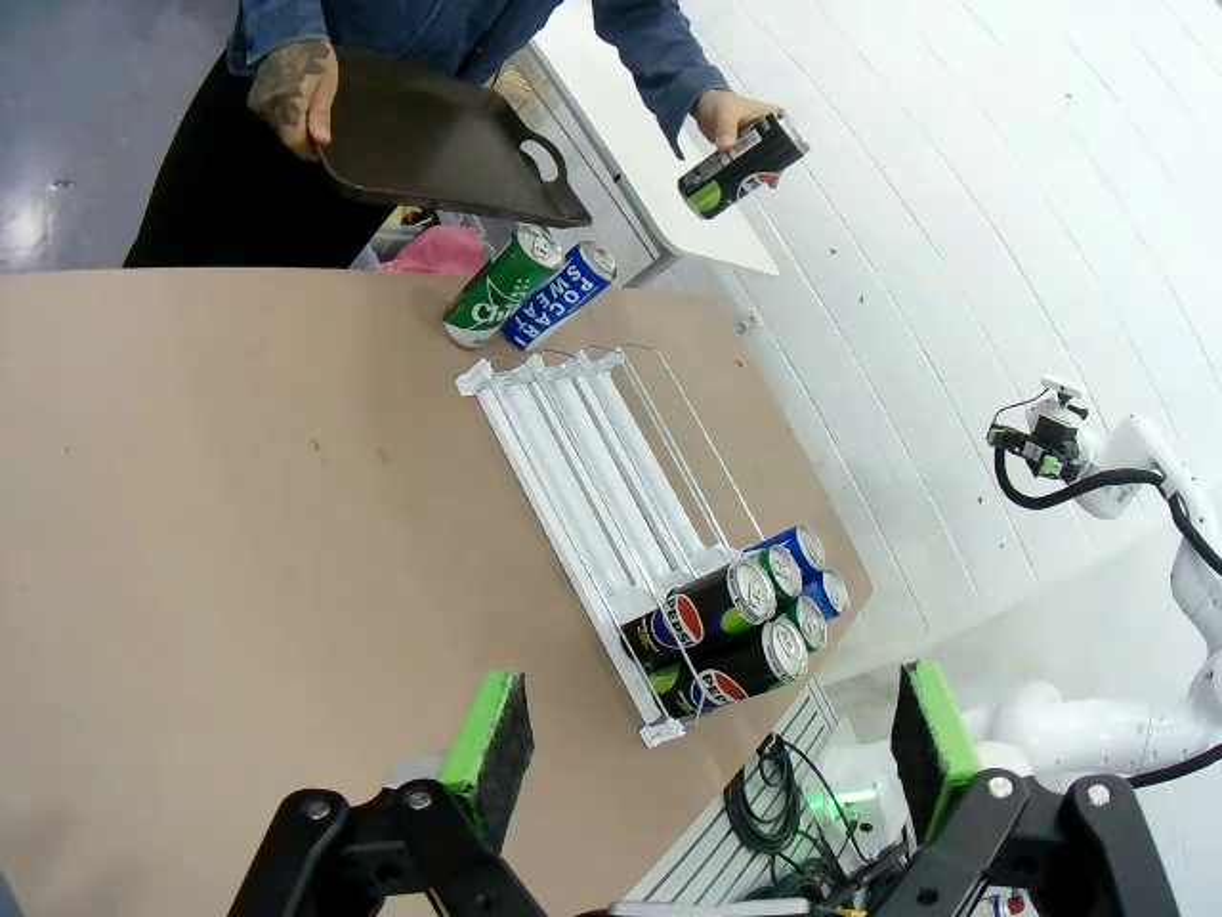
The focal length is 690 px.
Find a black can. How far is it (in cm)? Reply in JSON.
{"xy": [732, 600], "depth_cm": 52.9}
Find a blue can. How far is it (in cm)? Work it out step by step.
Pixel: (587, 272)
Edge pixels: (512, 344), (604, 252)
Apparent span = √((604 − 512)² + (344 − 252)²) = 130 px
Actual span ≈ 13.5 cm
Distance from the camera = focal length × actual span ÷ apparent span = 690 × 13.5 ÷ 130 = 71.7 cm
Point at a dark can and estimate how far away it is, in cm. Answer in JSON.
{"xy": [736, 669], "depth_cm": 54.3}
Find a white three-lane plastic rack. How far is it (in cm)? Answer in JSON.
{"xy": [621, 530], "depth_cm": 68.8}
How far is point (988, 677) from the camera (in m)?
1.792
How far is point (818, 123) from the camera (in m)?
1.887
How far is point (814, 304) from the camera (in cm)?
200.0
